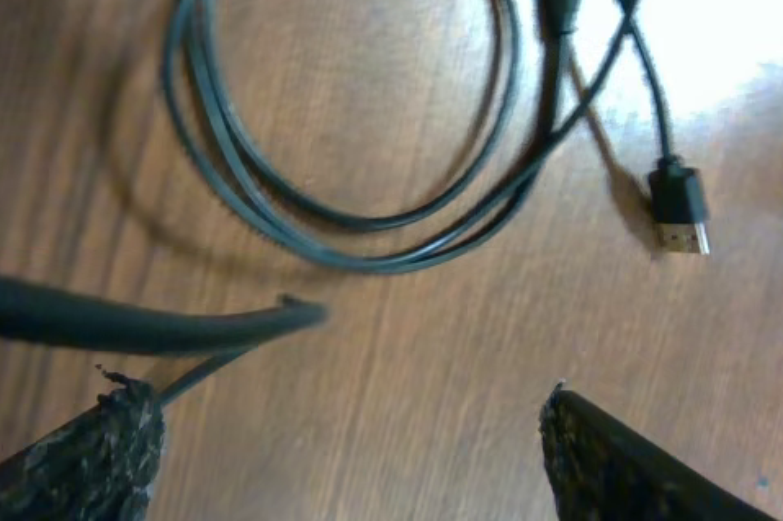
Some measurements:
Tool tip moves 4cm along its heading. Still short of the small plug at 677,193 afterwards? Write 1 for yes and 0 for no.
1
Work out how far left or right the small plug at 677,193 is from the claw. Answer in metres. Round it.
0.10m right
